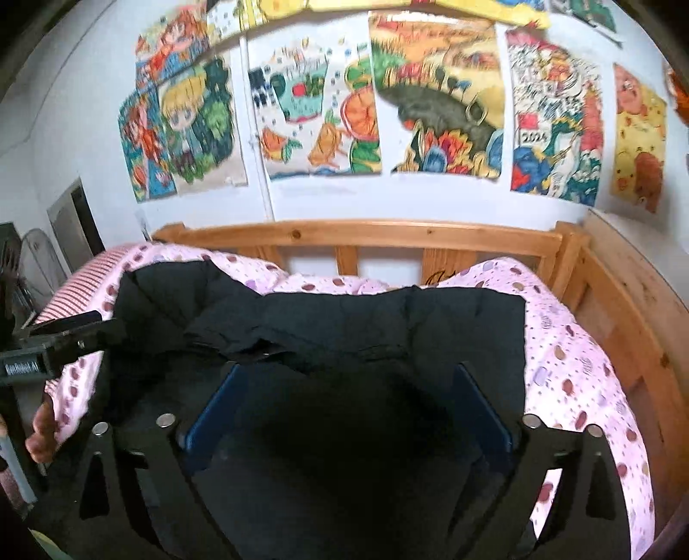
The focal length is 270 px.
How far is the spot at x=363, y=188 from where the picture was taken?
53.9 centimetres.
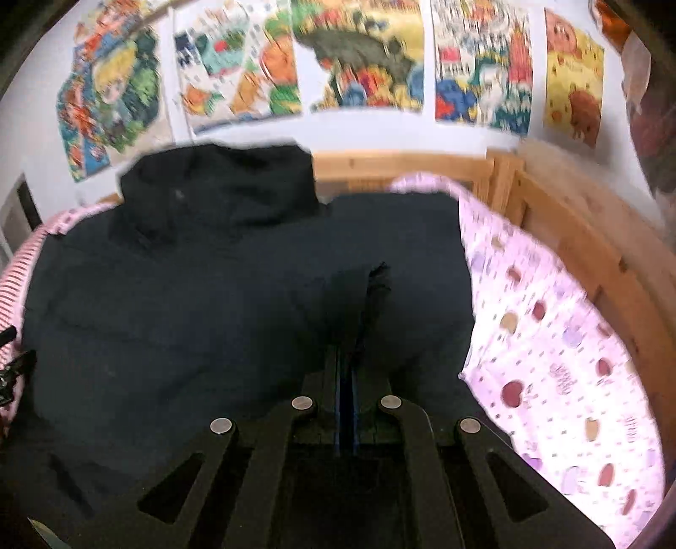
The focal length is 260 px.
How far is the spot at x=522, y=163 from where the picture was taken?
41.2 centimetres.
